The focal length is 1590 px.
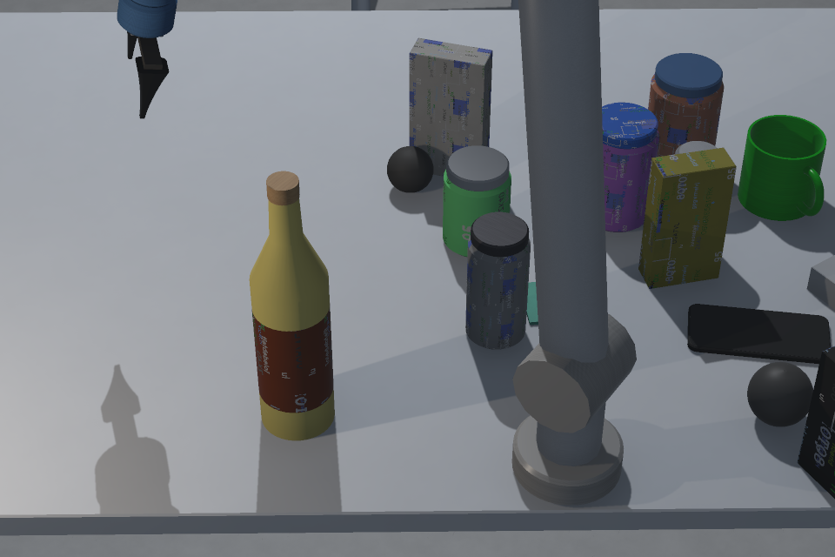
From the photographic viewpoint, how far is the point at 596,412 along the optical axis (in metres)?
1.486

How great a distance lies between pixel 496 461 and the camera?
160.0 centimetres

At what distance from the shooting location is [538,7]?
1.253m

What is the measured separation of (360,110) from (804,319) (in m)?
0.651

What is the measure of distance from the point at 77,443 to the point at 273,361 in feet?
0.757

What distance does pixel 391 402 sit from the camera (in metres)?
1.664

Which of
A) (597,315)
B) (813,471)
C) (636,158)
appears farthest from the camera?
(636,158)

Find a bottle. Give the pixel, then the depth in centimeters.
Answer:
[291, 322], 151.8 centimeters

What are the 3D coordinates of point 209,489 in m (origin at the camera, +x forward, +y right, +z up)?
(1.571, -0.205, -0.208)

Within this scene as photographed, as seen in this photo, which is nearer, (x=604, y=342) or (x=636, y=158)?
(x=604, y=342)

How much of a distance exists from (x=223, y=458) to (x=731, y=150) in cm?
79.2

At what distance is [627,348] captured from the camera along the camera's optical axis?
150.1 centimetres

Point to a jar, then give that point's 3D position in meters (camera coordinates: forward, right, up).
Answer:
[473,191], at (1.782, 0.063, 0.097)

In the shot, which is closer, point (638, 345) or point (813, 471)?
point (813, 471)

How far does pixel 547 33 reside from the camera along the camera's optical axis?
1.263 metres

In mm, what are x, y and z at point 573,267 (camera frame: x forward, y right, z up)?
(1398, 137, 10)

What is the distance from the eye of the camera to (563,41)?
4.151 ft

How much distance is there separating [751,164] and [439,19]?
0.568 metres

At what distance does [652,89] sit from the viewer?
1.894 metres
